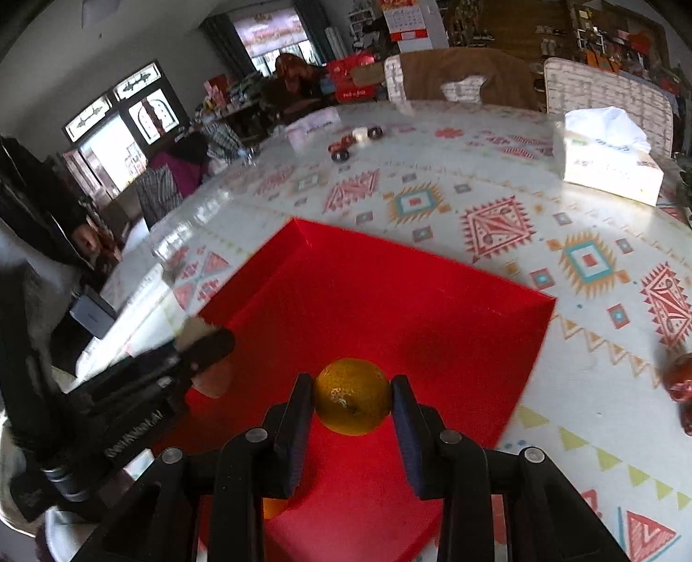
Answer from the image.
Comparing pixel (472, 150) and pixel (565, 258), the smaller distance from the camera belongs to pixel (565, 258).
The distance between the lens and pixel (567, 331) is 14.6 cm.
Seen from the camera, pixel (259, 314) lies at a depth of 24.3 cm.
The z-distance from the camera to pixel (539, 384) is 13.3 cm.
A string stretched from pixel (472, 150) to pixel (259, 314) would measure 34.4 cm.
